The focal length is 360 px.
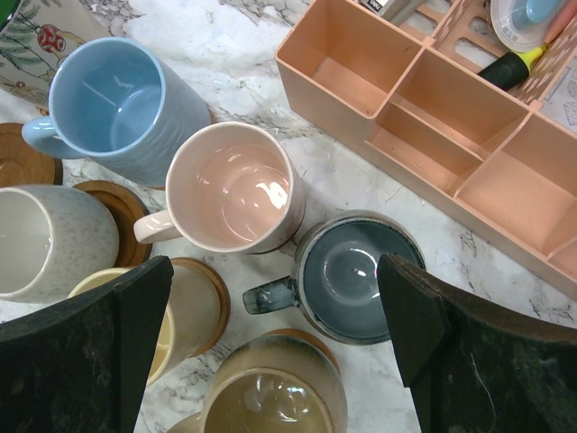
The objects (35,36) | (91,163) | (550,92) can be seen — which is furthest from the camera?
(91,163)

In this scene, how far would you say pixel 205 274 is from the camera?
31.9cm

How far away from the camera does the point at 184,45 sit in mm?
351

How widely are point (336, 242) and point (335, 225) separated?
0.218 feet

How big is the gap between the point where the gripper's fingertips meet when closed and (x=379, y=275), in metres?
0.045

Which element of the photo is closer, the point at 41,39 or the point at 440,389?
the point at 440,389

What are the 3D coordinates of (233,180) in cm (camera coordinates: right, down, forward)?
(-5.1, -3.4, 32.0)

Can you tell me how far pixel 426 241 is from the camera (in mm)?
307

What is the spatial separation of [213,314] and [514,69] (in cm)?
32.4

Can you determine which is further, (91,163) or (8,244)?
(91,163)

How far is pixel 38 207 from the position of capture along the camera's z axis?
0.271 meters

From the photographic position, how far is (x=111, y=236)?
11.74 inches

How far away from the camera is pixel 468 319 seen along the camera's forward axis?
79 mm

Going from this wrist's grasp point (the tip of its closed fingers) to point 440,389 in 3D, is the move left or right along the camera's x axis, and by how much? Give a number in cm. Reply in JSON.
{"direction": "right", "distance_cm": 4.6}

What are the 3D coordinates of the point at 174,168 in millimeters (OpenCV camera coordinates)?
(-78, -34, 240)

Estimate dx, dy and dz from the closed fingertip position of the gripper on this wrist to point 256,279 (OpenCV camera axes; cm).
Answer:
(-2.4, 3.7, 17.2)

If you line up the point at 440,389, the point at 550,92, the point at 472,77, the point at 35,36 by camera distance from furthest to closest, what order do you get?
1. the point at 550,92
2. the point at 35,36
3. the point at 472,77
4. the point at 440,389

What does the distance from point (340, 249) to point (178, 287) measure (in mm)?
131

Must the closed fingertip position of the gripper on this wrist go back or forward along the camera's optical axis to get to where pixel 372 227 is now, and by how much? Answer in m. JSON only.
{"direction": "forward", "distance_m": 0.093}

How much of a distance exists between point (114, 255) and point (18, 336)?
25.4cm

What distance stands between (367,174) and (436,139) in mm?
70

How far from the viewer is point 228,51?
345 millimetres

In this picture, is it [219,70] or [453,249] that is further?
[219,70]

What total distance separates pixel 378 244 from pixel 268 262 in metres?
0.099

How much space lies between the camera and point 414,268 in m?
0.123

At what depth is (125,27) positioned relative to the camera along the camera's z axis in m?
0.360

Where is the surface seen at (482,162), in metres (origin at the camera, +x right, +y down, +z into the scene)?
(0.135, -0.039, 0.247)
